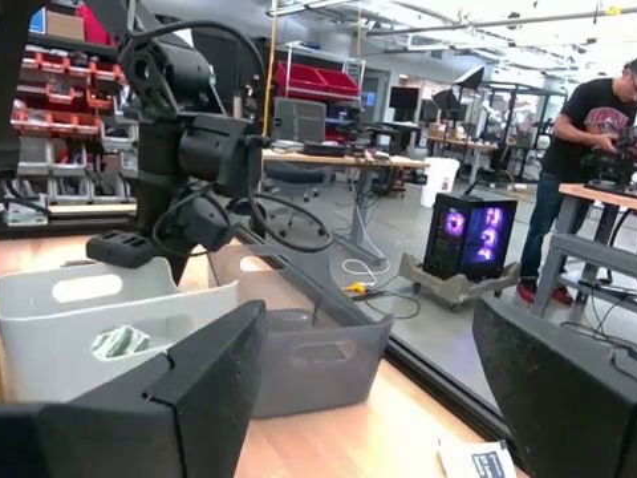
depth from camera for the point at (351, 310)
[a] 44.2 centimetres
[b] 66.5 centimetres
[a] 44.2 centimetres
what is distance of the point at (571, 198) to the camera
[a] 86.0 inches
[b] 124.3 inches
[a] 86.0 inches
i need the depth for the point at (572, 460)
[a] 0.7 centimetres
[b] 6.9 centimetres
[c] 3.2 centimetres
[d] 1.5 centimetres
[b] 6.9 centimetres
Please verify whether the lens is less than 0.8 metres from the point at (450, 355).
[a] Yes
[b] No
[b] No
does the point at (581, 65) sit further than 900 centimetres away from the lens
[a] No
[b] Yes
[a] No
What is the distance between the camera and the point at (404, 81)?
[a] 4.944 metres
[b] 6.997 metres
[a] 4.944 metres
